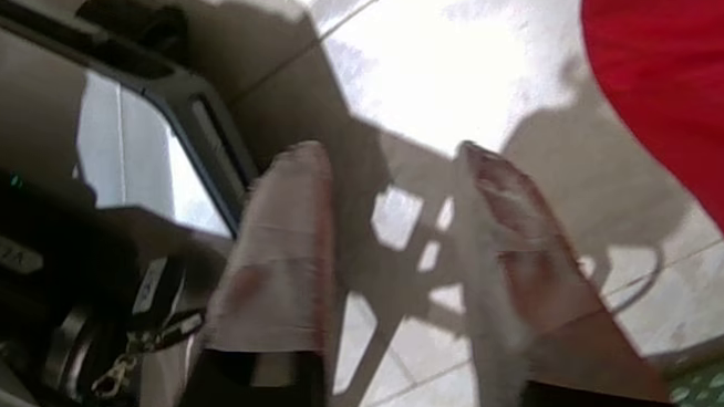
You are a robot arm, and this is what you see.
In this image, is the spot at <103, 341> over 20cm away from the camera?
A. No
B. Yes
B. Yes

